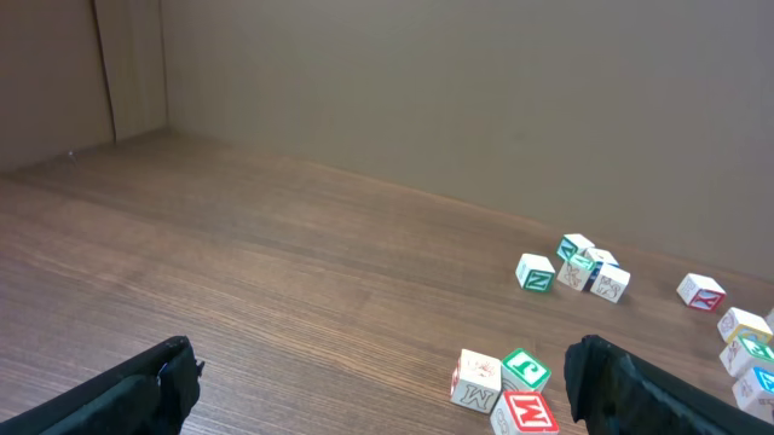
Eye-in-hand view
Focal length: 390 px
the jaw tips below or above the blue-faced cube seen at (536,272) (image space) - below
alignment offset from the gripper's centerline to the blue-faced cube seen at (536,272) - right 16.2 centimeters and down 17.1 centimeters
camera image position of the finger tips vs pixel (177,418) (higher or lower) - higher
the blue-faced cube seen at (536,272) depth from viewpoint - 43.0 centimeters
